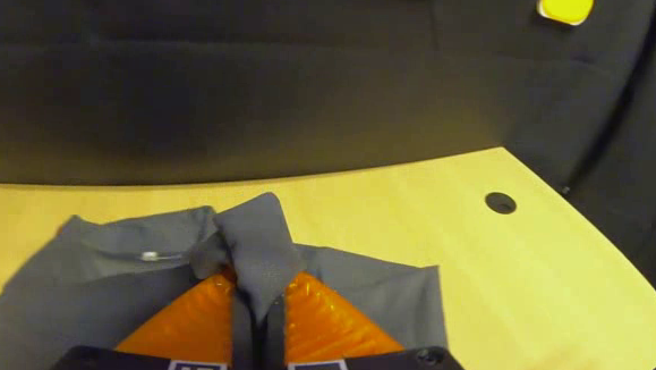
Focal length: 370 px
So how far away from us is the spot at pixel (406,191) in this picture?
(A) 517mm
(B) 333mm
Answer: A
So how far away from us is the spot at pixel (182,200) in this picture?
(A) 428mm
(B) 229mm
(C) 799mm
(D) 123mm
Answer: A
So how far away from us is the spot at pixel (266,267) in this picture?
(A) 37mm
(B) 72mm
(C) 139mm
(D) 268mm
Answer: C
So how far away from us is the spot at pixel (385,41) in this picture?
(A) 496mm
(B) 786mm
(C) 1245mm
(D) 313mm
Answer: D
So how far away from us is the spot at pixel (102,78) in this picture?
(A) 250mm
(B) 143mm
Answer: A
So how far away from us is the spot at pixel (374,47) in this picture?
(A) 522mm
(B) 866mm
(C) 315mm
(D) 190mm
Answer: C
